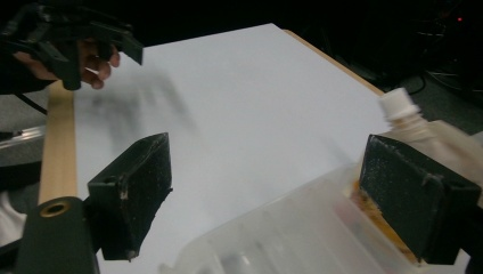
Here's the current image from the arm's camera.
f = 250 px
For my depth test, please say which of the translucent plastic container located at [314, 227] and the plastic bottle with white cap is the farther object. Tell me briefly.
The translucent plastic container lies farther out.
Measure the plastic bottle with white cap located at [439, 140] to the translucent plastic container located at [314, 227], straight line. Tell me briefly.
Around 150mm.
